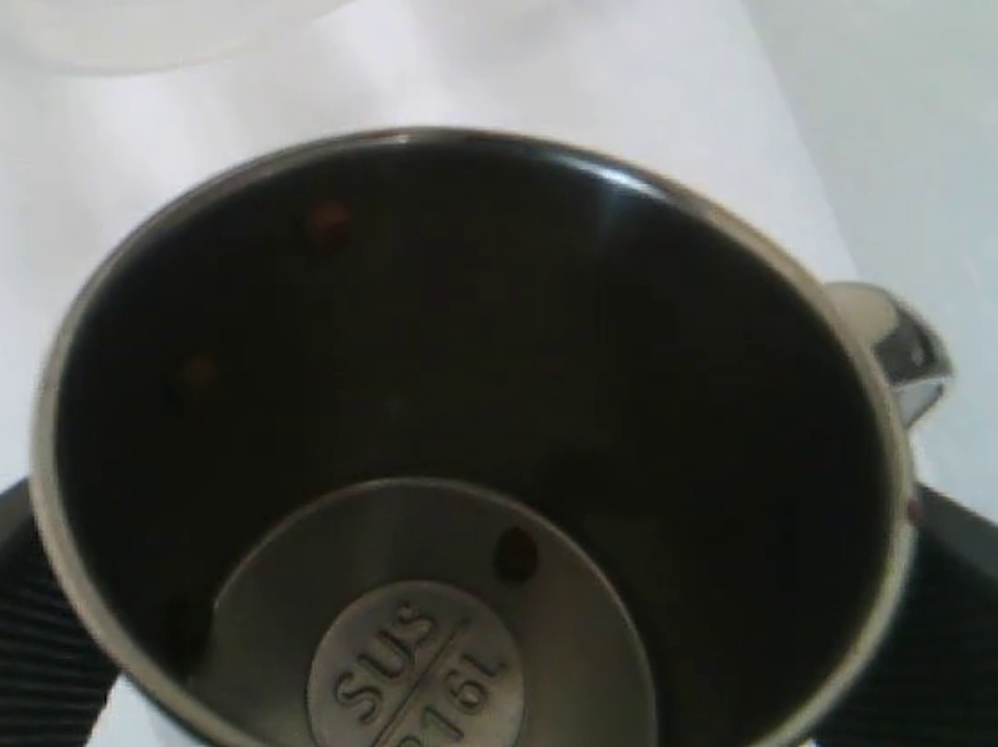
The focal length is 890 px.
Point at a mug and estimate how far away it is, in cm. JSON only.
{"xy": [446, 435], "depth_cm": 14.8}
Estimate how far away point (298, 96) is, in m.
0.453
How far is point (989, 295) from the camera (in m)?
0.411
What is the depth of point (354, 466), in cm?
14.7
